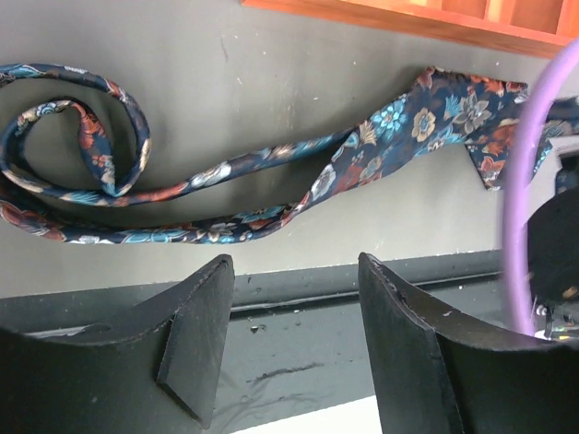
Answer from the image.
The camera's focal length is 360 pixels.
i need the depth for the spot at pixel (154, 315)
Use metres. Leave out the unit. 0.084
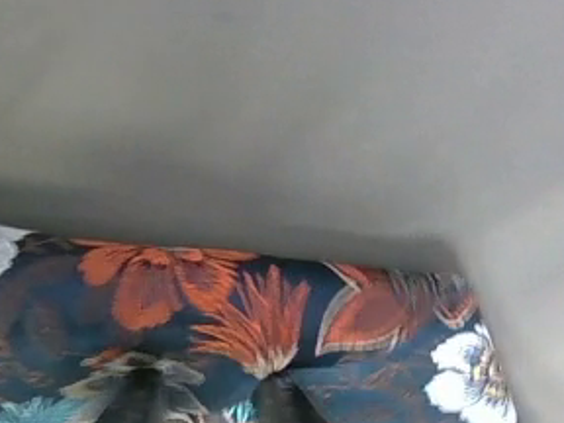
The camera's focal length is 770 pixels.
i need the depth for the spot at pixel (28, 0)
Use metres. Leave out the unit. 0.108
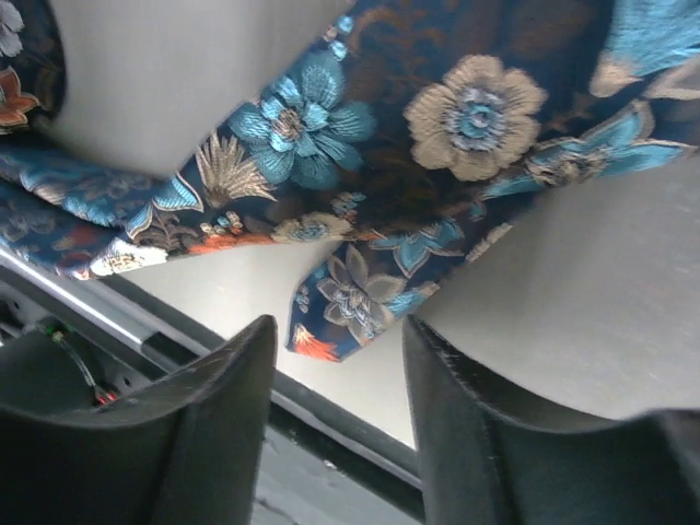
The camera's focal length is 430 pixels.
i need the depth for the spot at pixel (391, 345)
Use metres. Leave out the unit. 0.162
